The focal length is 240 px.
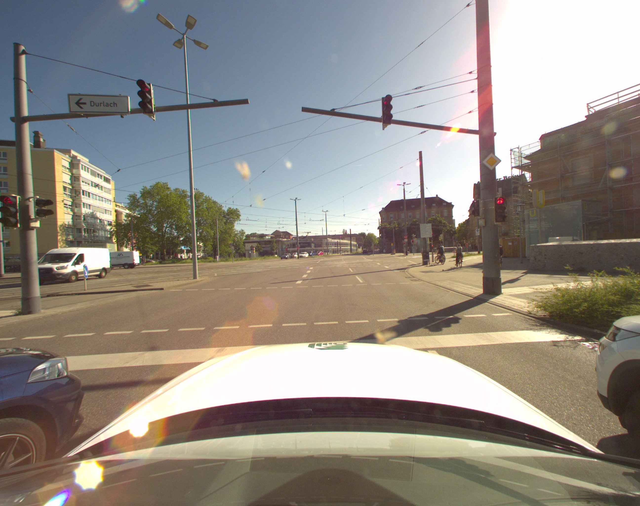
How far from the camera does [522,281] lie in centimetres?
962

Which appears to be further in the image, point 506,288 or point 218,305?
point 506,288

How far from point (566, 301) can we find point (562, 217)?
60.2 ft

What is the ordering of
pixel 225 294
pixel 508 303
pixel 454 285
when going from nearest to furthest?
pixel 508 303 → pixel 225 294 → pixel 454 285

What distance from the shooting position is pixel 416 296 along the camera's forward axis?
791cm

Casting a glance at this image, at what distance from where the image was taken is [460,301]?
7164 millimetres

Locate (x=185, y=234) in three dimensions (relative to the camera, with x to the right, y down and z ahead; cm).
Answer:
(-3636, -428, 6244)

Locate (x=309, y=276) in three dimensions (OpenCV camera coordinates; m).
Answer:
(-1.01, 1.58, 15.52)

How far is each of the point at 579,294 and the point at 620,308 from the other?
0.62m

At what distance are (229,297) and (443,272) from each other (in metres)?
12.6

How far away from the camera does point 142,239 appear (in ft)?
194

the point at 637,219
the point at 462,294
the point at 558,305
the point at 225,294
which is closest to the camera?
the point at 558,305

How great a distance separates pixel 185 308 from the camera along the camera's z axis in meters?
6.80

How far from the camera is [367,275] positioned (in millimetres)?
15417

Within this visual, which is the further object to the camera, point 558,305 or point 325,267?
point 325,267

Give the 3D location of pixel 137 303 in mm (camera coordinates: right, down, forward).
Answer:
(-6066, 1649, 7770)

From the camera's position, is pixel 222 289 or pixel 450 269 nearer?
pixel 222 289

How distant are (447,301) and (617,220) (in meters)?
26.8

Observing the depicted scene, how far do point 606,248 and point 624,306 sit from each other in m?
9.66

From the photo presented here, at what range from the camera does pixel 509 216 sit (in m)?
30.8

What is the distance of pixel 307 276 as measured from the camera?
15485mm

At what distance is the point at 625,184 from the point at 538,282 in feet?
67.7

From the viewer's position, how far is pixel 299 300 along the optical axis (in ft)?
25.0
